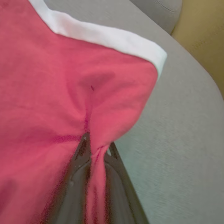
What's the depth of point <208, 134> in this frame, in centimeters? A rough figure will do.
26 centimeters
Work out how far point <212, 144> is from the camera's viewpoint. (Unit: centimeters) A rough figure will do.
26 centimeters
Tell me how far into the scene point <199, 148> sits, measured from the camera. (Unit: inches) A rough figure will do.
9 inches
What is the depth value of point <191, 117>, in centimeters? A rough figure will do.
25 centimeters
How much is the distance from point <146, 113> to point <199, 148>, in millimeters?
106 millimeters
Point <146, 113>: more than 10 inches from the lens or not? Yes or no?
No
